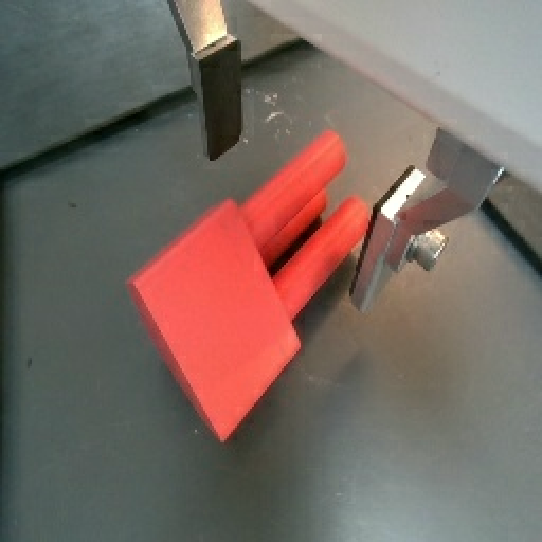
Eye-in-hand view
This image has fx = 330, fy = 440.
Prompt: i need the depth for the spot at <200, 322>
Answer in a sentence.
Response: The spot at <200, 322> has a depth from the camera of 0.111 m.

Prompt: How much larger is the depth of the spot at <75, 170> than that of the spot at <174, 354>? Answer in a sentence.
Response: The depth of the spot at <75, 170> exceeds that of the spot at <174, 354> by 0.108 m.

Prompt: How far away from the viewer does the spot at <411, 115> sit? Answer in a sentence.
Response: The spot at <411, 115> appears at a camera distance of 0.216 m.

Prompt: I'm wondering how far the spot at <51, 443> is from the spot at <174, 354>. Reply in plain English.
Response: Straight-line distance, the spot at <174, 354> to the spot at <51, 443>: 0.079 m.

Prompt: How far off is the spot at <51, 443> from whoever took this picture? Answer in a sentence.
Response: The spot at <51, 443> sits 0.141 m from the camera.

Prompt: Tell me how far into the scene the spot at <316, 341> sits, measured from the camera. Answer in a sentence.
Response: The distance from the camera to the spot at <316, 341> is 0.153 m.

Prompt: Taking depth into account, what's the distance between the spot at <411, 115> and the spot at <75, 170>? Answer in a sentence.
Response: The distance separating the spot at <411, 115> and the spot at <75, 170> is roughly 0.222 m.

